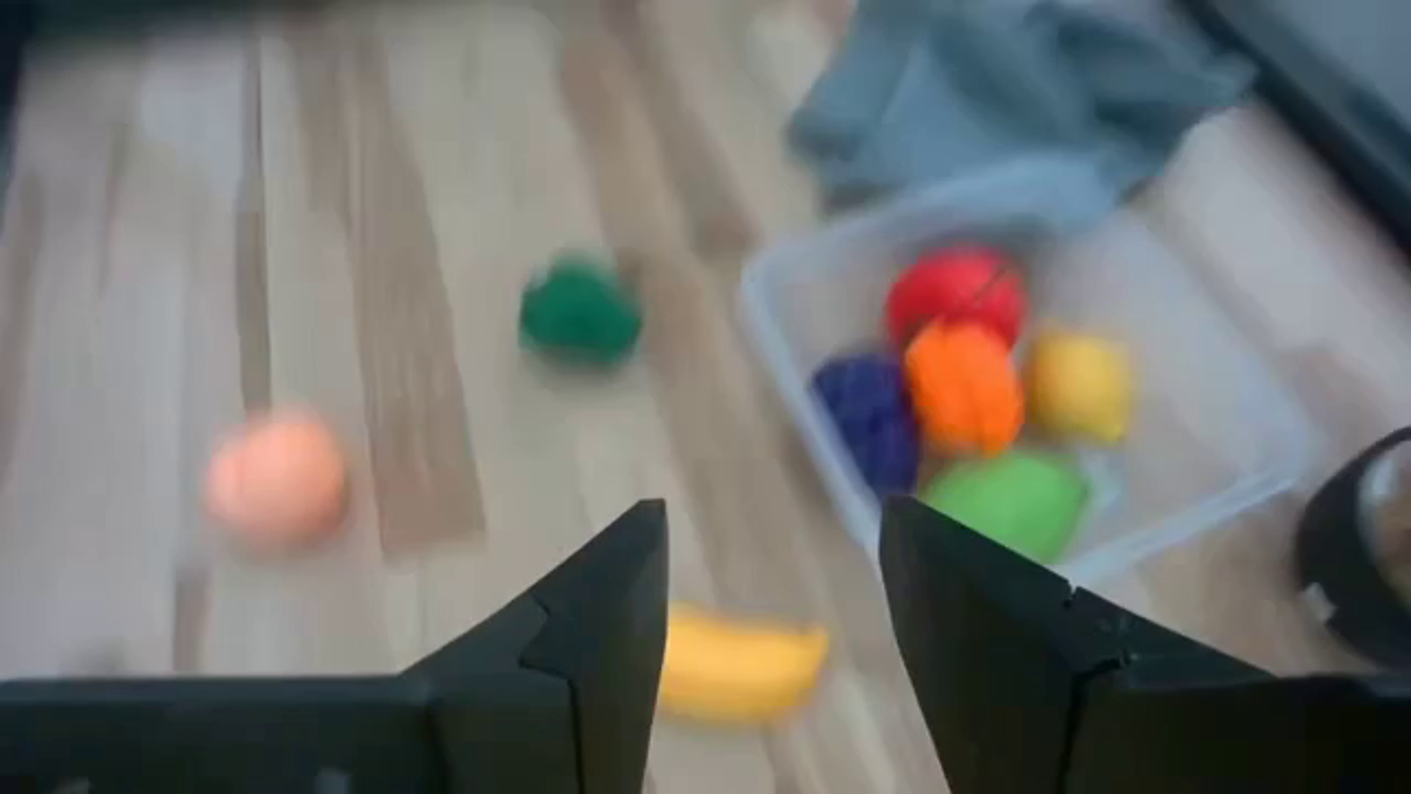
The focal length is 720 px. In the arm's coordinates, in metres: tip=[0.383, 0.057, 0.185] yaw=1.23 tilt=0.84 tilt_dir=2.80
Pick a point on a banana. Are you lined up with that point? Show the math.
Banana: at (741, 669)
Where the gripper would land if lowered vertically: (737, 668)
Gap right in the image ≈ 0.001 m
Gap up in the image ≈ -0.001 m
Image right, in the arm's axes = (cos(yaw), sin(yaw)) = (cos(1.23), sin(1.23)) = (0.334, 0.942)
Image up, in the arm's axes = (-sin(yaw), cos(yaw)) = (-0.942, 0.334)
Move = gap right × image right + gap up × image up = 0.001 × (0.334, 0.942) + (-0.001) × (-0.942, 0.334) = (0.001, 0.001) m
Target = tip + move = (0.383, 0.057) + (0.001, 0.001) = (0.384, 0.058) m
Distance to move = √(0.001² + 0.001²) = 0.001 m
Lined up (within 0.02 m)? 0.001 < 0.02, so yes
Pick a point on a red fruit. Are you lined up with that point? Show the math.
Red fruit: at (962, 287)
Where the gripper would land if lowered vertically: (737, 668)
Gap right in the image ≈ 0.099 m
Gap up in the image ≈ 0.153 m
Image right, in the arm's axes = (cos(yaw), sin(yaw)) = (cos(1.23), sin(1.23)) = (0.334, 0.942)
Image up, in the arm's axes = (-sin(yaw), cos(yaw)) = (-0.942, 0.334)
Move = gap right × image right + gap up × image up = 0.099 × (0.334, 0.942) + 0.153 × (-0.942, 0.334) = (-0.111, 0.144) m
Target = tip + move = (0.383, 0.057) + (-0.111, 0.144) = (0.272, 0.201) m
Distance to move = √((-0.111)² + 0.144²) = 0.182 m
Lined up (within 0.02 m)? 0.182 ≥ 0.02, so no
